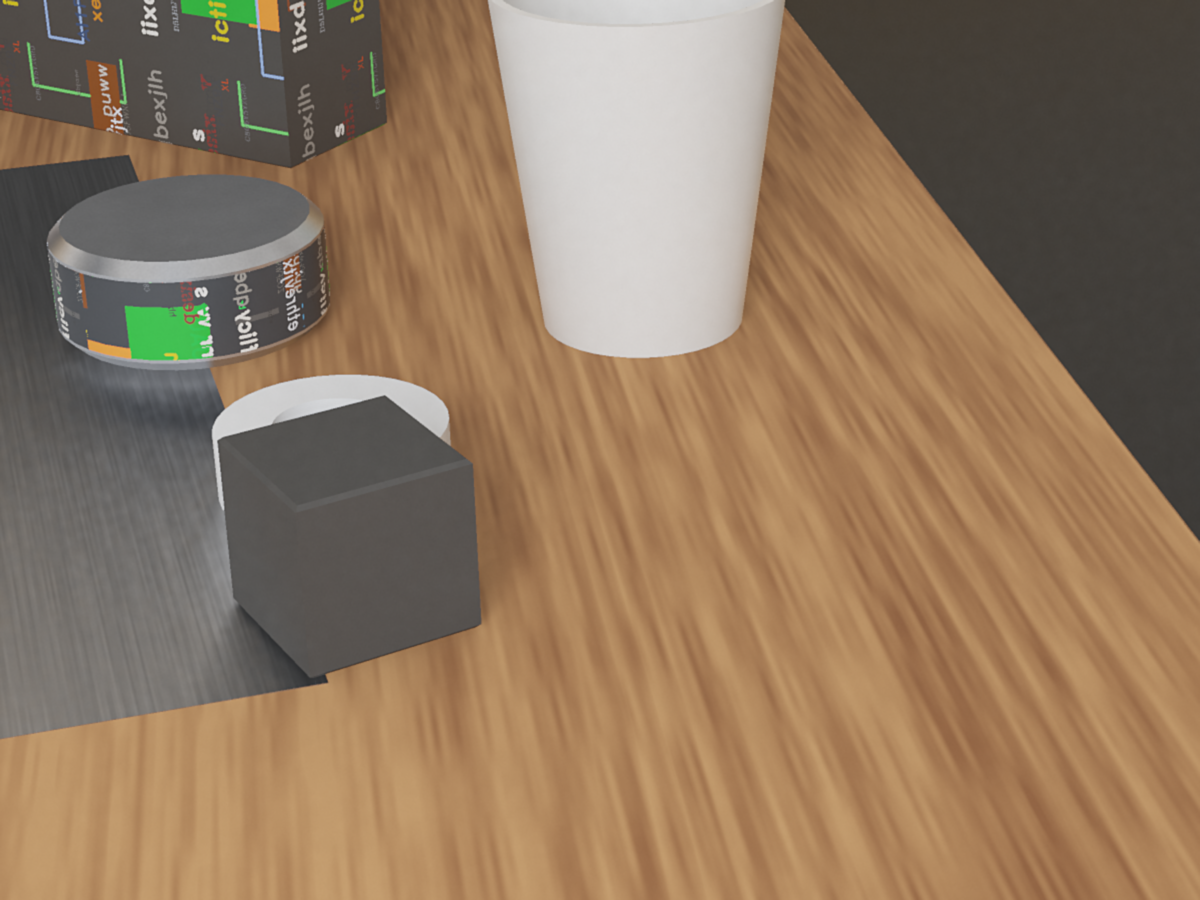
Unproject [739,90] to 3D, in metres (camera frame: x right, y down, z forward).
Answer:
(0.040, -0.103, 0.709)

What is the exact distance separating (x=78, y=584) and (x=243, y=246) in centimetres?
15.0

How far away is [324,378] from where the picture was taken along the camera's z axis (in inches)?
27.12

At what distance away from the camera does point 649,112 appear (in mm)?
700

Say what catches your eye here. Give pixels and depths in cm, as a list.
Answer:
- cube (350, 533): 56.9 cm

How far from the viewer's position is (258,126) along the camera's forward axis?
907 millimetres

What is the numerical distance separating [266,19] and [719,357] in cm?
24.6

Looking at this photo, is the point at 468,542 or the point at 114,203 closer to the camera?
the point at 468,542

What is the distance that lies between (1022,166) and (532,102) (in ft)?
9.271

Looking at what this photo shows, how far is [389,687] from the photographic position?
22.67 inches

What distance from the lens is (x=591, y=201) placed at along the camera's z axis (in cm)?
71.9

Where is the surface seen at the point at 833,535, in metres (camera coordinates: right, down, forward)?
(0.060, 0.022, 0.638)

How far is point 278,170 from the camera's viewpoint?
0.906m

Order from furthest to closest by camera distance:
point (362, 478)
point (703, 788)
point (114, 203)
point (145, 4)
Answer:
1. point (145, 4)
2. point (114, 203)
3. point (362, 478)
4. point (703, 788)

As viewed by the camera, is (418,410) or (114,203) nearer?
(418,410)

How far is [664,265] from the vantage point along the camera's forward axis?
727mm

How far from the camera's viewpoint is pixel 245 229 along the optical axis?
0.751m

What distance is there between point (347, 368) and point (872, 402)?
158mm
